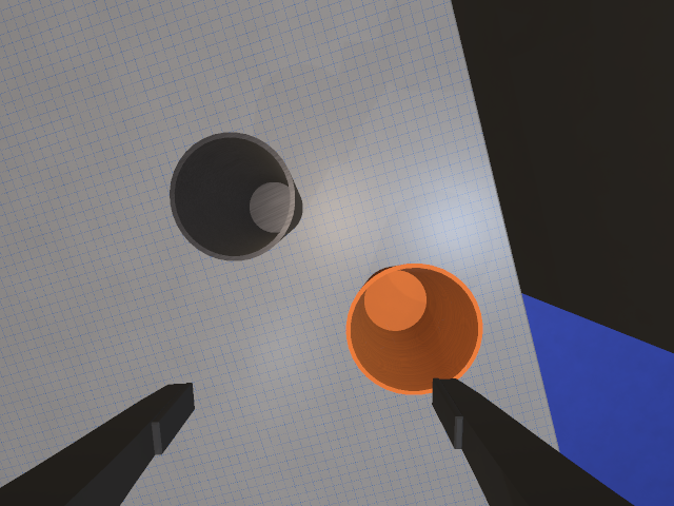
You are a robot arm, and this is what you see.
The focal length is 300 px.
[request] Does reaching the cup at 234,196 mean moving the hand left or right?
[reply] left
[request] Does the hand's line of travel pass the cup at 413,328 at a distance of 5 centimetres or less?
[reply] no
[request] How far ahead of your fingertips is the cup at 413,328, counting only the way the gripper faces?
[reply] 16.1 centimetres
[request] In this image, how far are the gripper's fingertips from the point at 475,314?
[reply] 13.5 centimetres
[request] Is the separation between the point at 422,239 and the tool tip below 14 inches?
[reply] yes
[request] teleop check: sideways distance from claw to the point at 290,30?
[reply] 3.2 centimetres to the left
